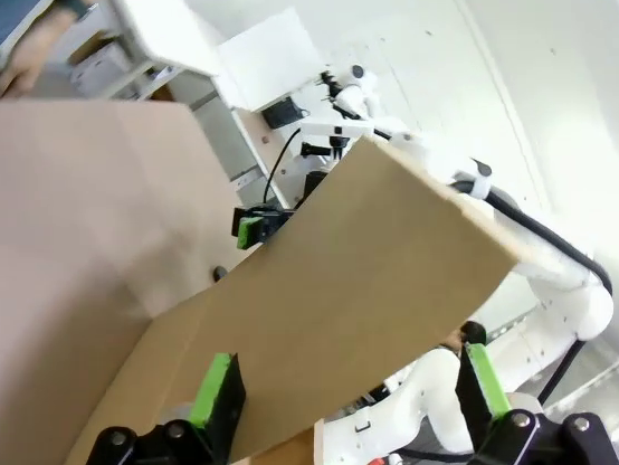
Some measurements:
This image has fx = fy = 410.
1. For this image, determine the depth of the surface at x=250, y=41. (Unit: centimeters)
It's 185.3 centimeters away.
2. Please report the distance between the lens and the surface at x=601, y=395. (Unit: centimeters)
Maybe 238.3 centimeters.
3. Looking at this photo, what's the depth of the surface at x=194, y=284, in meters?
0.480 meters.
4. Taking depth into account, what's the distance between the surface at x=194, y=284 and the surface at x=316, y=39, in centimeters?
It comes to 287.7 centimeters.
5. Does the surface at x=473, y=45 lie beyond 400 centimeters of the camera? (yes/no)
no
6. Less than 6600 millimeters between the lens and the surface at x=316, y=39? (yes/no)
yes
